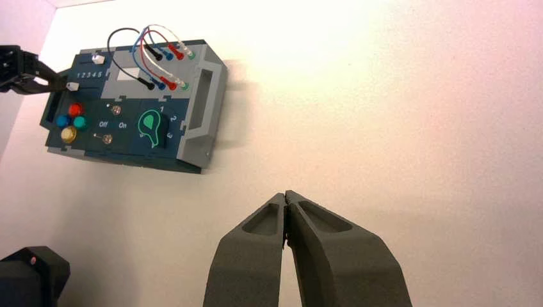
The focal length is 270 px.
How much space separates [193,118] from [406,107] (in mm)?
326

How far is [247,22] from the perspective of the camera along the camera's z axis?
1.791ft

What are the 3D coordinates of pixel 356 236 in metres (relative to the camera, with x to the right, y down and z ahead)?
(0.028, 0.026, 0.085)

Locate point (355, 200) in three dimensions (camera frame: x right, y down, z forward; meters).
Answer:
(0.128, 0.067, 0.398)

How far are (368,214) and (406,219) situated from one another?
50 mm

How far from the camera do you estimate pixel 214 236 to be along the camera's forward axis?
45.3 cm

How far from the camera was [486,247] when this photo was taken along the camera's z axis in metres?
0.34

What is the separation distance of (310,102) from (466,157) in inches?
9.35

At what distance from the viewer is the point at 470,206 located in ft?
1.15

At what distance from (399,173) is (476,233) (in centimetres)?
11.6

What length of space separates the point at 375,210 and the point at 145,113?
37.8cm

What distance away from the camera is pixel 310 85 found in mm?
467

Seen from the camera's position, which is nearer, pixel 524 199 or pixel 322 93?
pixel 524 199

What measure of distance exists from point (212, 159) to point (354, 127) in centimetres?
24.9

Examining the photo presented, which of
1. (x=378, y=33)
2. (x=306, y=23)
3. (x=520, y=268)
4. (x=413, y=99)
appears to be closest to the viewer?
(x=520, y=268)

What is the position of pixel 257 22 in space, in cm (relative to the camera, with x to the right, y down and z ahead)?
(-1.9, -26.3, 53.7)

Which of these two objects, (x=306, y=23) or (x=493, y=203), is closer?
(x=493, y=203)

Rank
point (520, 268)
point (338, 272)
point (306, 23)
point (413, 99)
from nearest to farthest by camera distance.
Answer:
1. point (338, 272)
2. point (520, 268)
3. point (413, 99)
4. point (306, 23)

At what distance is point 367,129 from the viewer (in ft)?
1.37

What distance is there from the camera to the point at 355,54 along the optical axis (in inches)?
17.97

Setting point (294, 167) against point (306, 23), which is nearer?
point (294, 167)

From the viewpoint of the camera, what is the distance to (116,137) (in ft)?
1.52

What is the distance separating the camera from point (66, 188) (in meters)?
0.59
